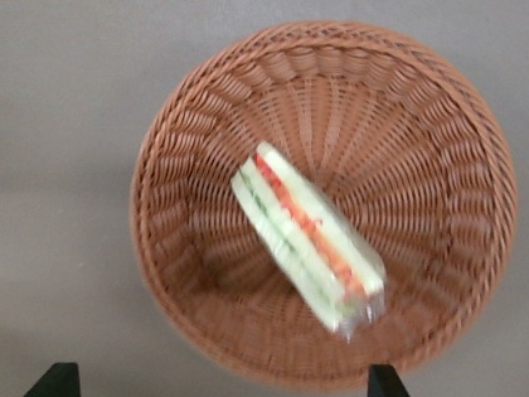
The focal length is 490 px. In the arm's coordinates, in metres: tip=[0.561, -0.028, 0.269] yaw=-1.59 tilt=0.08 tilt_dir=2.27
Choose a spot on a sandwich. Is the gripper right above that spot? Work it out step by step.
Sandwich: pixel (307, 237)
Where the gripper would land: (261, 228)
Offset right in the image ≈ 0.033 m
Offset up in the image ≈ -0.001 m
Image right, in the arm's axes = (cos(yaw), sin(yaw)) = (cos(-1.59), sin(-1.59)) = (-0.019, -1.000)
Image up, in the arm's axes = (-sin(yaw), cos(yaw)) = (1.000, -0.019)
Move = offset right · image right + offset up · image up = 0.033 · (-0.019, -1.000) + (-0.001) · (1.000, -0.019) = (-0.002, -0.033) m
Target = tip + move = (0.561, -0.028) + (-0.002, -0.033) = (0.559, -0.061) m
Distance to move = √((-0.002)² + (-0.033)²) = 0.033 m
Lined up (within 0.02 m)? 0.033 ≥ 0.02, so no
